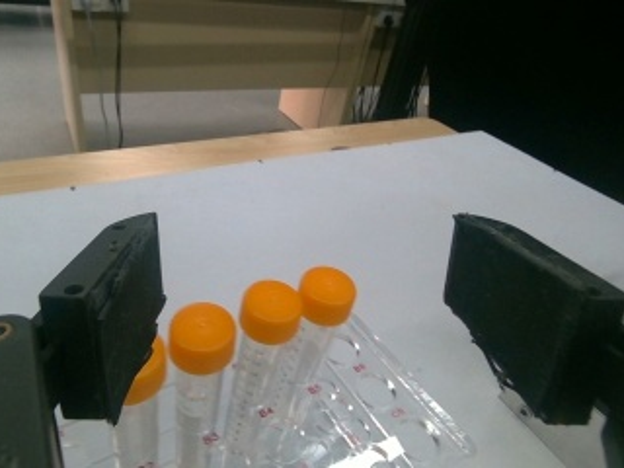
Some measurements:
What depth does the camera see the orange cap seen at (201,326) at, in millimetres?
130 mm
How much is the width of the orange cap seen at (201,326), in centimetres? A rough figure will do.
2 cm
